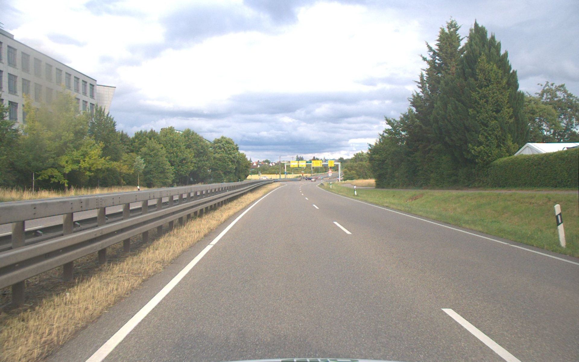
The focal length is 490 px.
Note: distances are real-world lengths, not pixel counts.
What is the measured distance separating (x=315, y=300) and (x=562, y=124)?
4565cm

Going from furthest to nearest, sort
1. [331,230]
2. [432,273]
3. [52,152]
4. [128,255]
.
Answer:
[52,152]
[331,230]
[128,255]
[432,273]

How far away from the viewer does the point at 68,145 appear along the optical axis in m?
53.6

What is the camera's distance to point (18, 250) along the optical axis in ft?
17.4

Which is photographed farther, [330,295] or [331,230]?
[331,230]

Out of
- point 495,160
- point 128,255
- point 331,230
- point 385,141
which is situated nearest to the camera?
point 128,255

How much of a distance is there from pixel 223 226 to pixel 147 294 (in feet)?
29.9

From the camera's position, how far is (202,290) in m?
6.61

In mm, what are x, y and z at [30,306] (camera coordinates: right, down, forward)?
(-3002, 1397, 5545)

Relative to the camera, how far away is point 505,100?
3602 centimetres

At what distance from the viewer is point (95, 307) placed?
559cm

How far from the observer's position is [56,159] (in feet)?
167

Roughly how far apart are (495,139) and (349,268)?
31107 millimetres

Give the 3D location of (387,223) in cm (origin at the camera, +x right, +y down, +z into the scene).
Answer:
(328, 152, 1713)

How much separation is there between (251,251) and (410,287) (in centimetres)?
426

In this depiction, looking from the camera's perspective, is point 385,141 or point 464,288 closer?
point 464,288

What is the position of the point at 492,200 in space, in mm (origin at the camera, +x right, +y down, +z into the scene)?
(10062, 1074, 24751)

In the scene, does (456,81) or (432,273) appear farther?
(456,81)

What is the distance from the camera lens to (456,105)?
37312mm

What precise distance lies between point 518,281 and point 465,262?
176 cm

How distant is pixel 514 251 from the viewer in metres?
10.7

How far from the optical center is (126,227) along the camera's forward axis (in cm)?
813

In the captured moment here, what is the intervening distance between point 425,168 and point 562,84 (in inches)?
559
